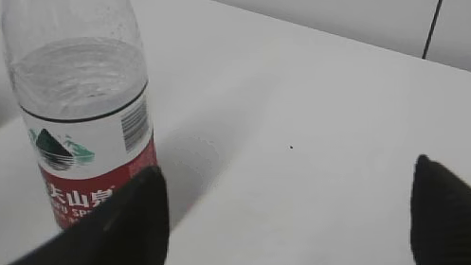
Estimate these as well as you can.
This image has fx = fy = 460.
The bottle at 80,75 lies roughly one hundred forty-three millimetres from the fingertips.
